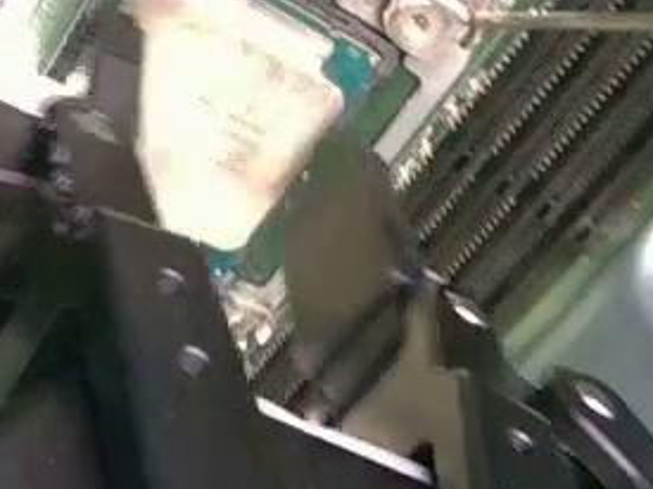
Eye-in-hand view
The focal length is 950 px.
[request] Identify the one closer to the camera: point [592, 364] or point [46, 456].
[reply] point [46, 456]
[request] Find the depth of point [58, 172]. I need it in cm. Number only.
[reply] 9.9
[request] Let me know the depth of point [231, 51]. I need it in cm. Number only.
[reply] 15.7
